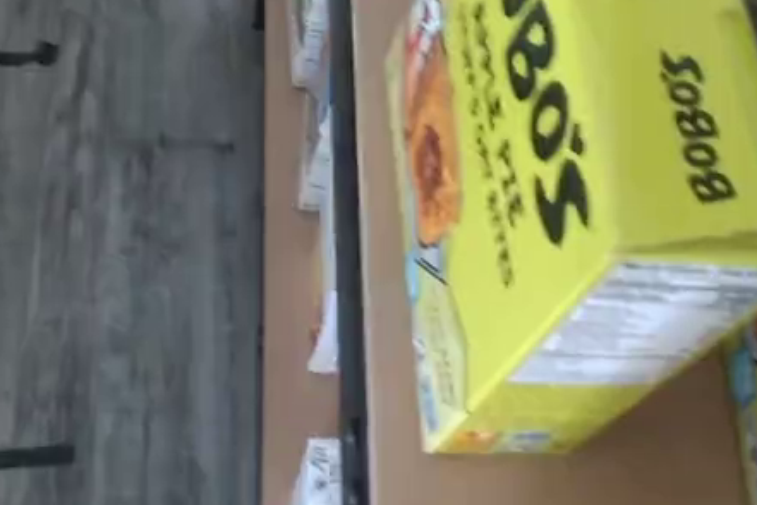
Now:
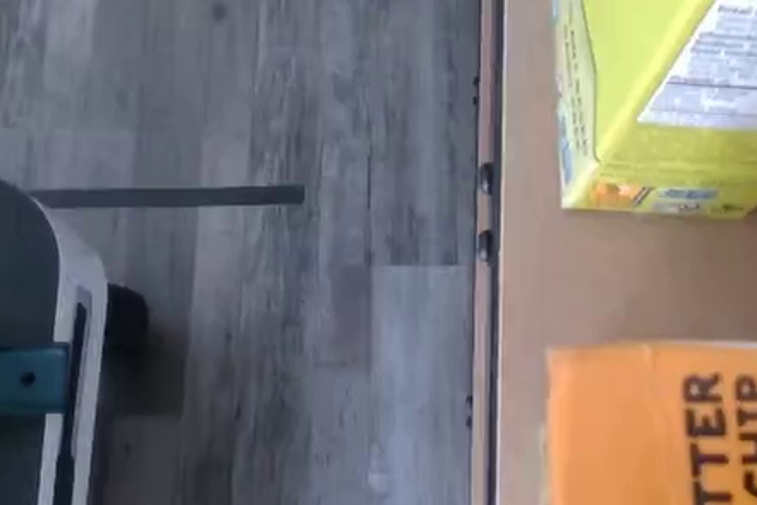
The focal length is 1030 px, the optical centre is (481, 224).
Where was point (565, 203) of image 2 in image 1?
[429, 448]
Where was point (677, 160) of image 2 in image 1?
[530, 410]
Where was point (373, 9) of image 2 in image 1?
[152, 263]
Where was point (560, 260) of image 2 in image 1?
[426, 499]
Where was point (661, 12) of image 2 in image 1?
[537, 306]
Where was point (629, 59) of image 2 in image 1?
[504, 336]
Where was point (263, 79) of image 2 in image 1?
[33, 336]
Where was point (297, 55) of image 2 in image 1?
[71, 310]
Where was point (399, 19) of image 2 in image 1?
[179, 273]
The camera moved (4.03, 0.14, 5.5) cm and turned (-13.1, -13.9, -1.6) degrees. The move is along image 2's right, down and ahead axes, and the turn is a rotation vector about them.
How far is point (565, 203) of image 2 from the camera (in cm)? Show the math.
In image 1: (429, 448)
Lens distortion: small
Corrected for the turn = (429, 448) rotated by (13.1, 13.9, 1.6) degrees = (678, 212)
Parallax in x = 678 − 565 = 113 px
Pixels from centre = 678 − 481 = 197 px
Depth = (focal length × move right − pixels from centre × move ahead) / parallax = (1030 × 4.03 − 197 × 5.5) / 113 = (4150.9 − 1083.5) / 113 = 3067.4 / 113 = 27.1 cm
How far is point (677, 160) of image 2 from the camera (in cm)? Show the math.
In image 1: (530, 410)
Lens distortion: small
Corrected for the turn = (530, 410) rotated by (13.1, 13.9, 1.6) degrees = (785, 179)
Parallax in x = 785 − 677 = 108 px
Pixels from centre = 785 − 481 = 304 px
Depth = (focal length × move right − pixels from centre × move ahead) / parallax = (1030 × 4.03 − 304 × 5.5) / 108 = (4150.9 − 1672) / 108 = 2478.9 / 108 = 23.0 cm
